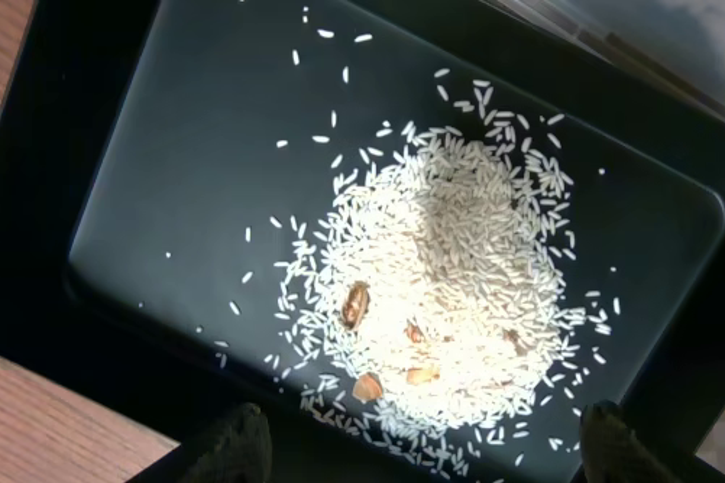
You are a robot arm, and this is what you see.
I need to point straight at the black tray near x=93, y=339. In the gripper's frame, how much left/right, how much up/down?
left: 5.5 inches, down: 1.8 inches
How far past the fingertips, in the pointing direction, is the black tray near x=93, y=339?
about 3.7 inches
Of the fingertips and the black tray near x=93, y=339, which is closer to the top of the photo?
the black tray near x=93, y=339
